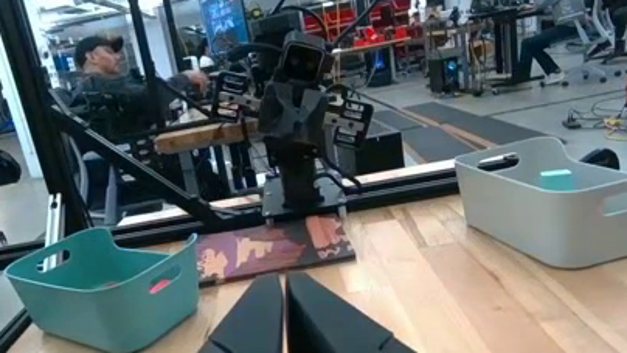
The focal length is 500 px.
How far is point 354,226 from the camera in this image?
2.303 ft

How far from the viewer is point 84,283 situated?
602mm

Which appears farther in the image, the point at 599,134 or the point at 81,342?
the point at 599,134

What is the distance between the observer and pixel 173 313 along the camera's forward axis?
0.49 metres

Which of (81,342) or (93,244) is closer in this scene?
(81,342)

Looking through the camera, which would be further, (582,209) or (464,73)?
(464,73)

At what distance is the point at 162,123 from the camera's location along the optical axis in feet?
7.04

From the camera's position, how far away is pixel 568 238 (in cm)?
49.5

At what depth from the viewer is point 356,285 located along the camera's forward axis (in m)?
0.54

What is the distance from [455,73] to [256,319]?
6.06 meters

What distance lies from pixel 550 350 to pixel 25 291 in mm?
491

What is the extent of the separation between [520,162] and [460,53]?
17.730 feet

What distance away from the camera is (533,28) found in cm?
578.5

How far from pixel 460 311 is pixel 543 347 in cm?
7.8

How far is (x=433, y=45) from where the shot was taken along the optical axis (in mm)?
5814

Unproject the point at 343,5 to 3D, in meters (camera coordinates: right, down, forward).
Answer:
(0.276, -1.697, 5.196)

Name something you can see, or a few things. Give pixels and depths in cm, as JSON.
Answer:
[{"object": "gray bin", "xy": [587, 218], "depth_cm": 49.0}, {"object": "teal bin", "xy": [83, 304], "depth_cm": 43.8}, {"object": "red blocks", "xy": [162, 286], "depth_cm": 47.5}, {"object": "light cyan blocks", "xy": [554, 176], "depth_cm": 58.4}]

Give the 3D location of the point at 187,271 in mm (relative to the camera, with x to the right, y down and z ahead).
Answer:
(-133, 99, 507)
